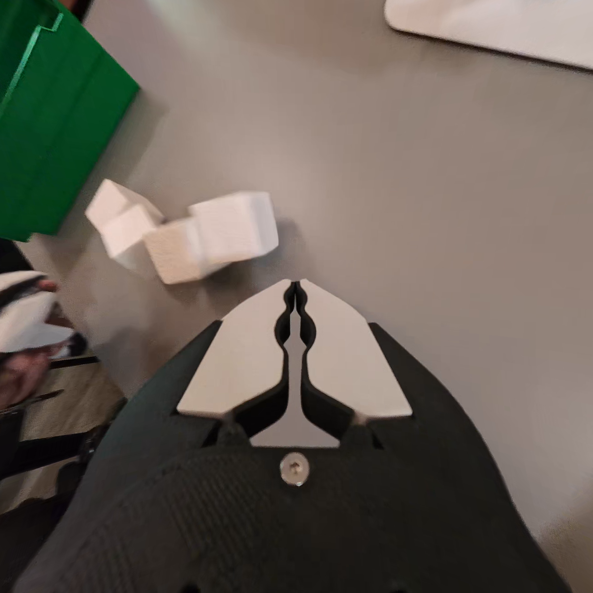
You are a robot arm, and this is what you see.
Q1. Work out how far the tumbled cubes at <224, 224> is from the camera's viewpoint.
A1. 19.1 cm

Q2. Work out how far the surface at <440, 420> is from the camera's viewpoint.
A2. 6.4 cm

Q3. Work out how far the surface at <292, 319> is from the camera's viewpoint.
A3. 23.2 cm

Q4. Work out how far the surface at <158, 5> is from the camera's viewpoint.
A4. 35.4 cm

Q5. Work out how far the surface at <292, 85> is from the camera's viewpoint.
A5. 25.7 cm

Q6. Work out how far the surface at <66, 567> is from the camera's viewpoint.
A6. 3.9 cm

